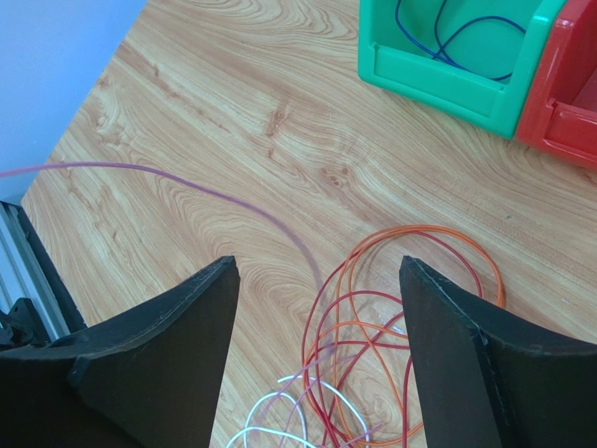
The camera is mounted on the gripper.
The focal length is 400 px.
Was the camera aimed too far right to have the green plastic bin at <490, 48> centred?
no

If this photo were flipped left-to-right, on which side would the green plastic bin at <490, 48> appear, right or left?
left

